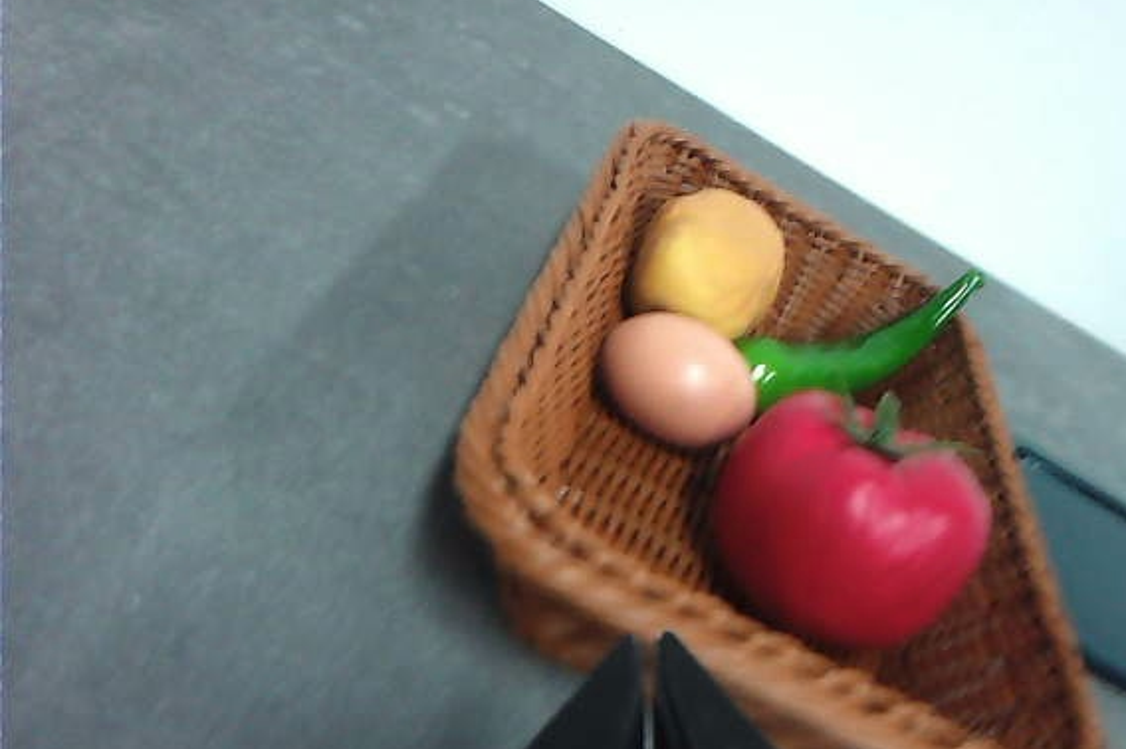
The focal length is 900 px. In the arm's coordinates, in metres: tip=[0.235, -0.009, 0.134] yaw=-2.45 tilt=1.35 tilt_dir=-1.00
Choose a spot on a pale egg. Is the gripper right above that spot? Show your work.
Pale egg: pixel (675, 379)
Spot straight below the gripper: below the picture
Error right in the picture ≈ 0.037 m
Error up in the picture ≈ 0.183 m
Picture right, in the arm's axes = (cos(yaw), sin(yaw)) = (cos(-2.45), sin(-2.45)) = (-0.770, -0.638)
Picture up, in the arm's axes = (-sin(yaw), cos(yaw)) = (0.638, -0.770)
Move = error right × picture right + error up × picture up = 0.037 × (-0.770, -0.638) + 0.183 × (0.638, -0.770) = (0.088, -0.165) m
New position = tip + move = (0.235, -0.009) + (0.088, -0.165) = (0.323, -0.174) m
Distance to move = √(0.088² + (-0.165)²) = 0.187 m
Lined up (within 0.02 m)? 0.187 ≥ 0.02, so no
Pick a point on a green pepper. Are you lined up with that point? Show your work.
Green pepper: pixel (859, 353)
Spot straight below the gripper: below the picture
Error right in the picture ≈ 0.130 m
Error up in the picture ≈ 0.269 m
Picture right, in the arm's axes = (cos(yaw), sin(yaw)) = (cos(-2.45), sin(-2.45)) = (-0.770, -0.638)
Picture up, in the arm's axes = (-sin(yaw), cos(yaw)) = (0.638, -0.770)
Move = error right × picture right + error up × picture up = 0.130 × (-0.770, -0.638) + 0.269 × (0.638, -0.770) = (0.072, -0.290) m
New position = tip + move = (0.235, -0.009) + (0.072, -0.290) = (0.307, -0.299) m
Distance to move = √(0.072² + (-0.290)²) = 0.299 m
Lined up (within 0.02 m)? 0.299 ≥ 0.02, so no
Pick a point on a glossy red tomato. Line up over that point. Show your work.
Glossy red tomato: pixel (851, 518)
Spot straight below the gripper: below the picture
Error right in the picture ≈ 0.081 m
Error up in the picture ≈ 0.112 m
Picture right, in the arm's axes = (cos(yaw), sin(yaw)) = (cos(-2.45), sin(-2.45)) = (-0.770, -0.638)
Picture up, in the arm's axes = (-sin(yaw), cos(yaw)) = (0.638, -0.770)
Move = error right × picture right + error up × picture up = 0.081 × (-0.770, -0.638) + 0.112 × (0.638, -0.770) = (0.009, -0.138) m
New position = tip + move = (0.235, -0.009) + (0.009, -0.138) = (0.244, -0.147) m
Distance to move = √(0.009² + (-0.138)²) = 0.138 m
Lined up already (within 0.02 m)? 0.138 ≥ 0.02, so no
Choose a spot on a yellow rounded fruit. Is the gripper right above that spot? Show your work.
Yellow rounded fruit: pixel (708, 264)
Spot straight below the gripper: below the picture
Error right in the picture ≈ 0.042 m
Error up in the picture ≈ 0.240 m
Picture right, in the arm's axes = (cos(yaw), sin(yaw)) = (cos(-2.45), sin(-2.45)) = (-0.770, -0.638)
Picture up, in the arm's axes = (-sin(yaw), cos(yaw)) = (0.638, -0.770)
Move = error right × picture right + error up × picture up = 0.042 × (-0.770, -0.638) + 0.240 × (0.638, -0.770) = (0.121, -0.212) m
New position = tip + move = (0.235, -0.009) + (0.121, -0.212) = (0.356, -0.221) m
Distance to move = √(0.121² + (-0.212)²) = 0.244 m
Lined up (within 0.02 m)? 0.244 ≥ 0.02, so no
